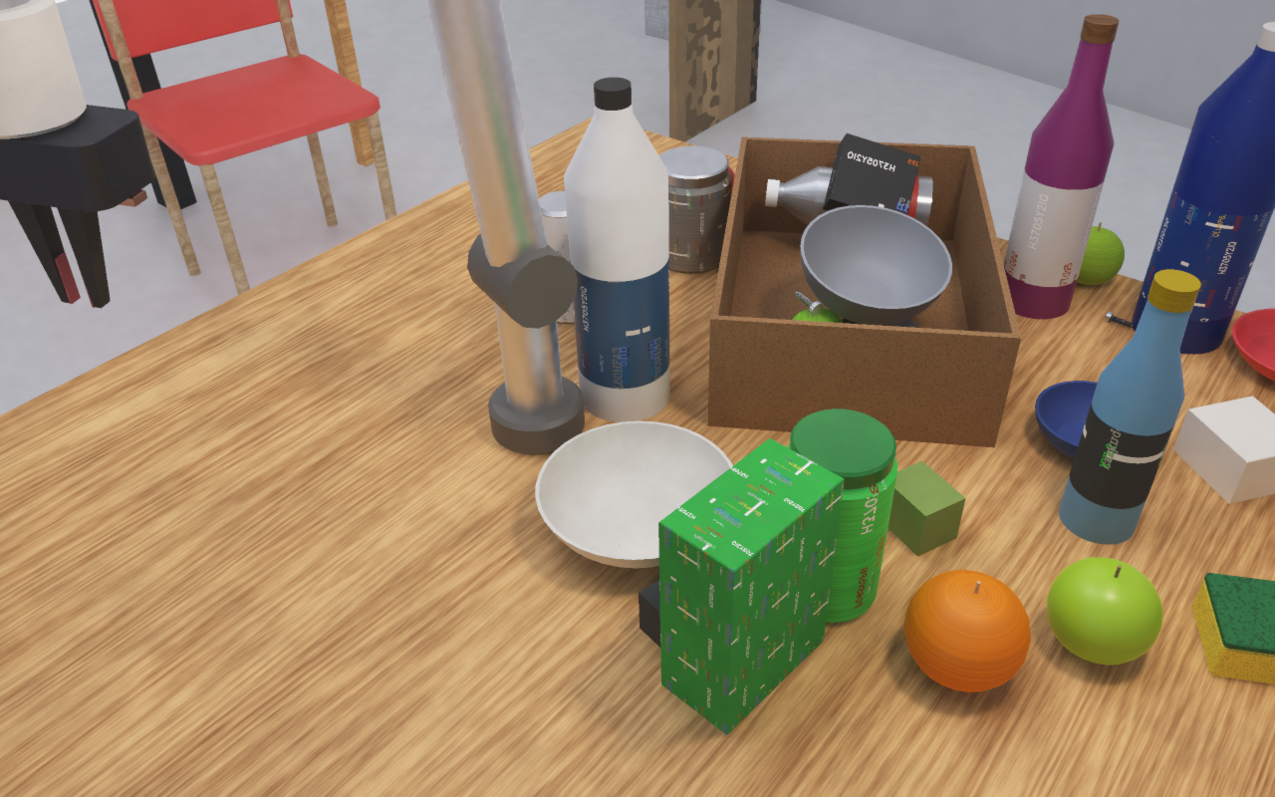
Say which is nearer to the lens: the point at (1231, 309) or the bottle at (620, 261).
The bottle at (620, 261).
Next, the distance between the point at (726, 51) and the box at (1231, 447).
2564 mm.
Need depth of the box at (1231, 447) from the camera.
866 mm.
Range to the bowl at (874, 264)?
1072 mm.
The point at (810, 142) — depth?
1187 mm.
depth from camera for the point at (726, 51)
3173 mm.
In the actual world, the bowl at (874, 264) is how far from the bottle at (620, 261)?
322 mm.
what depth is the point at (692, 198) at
1132 mm.
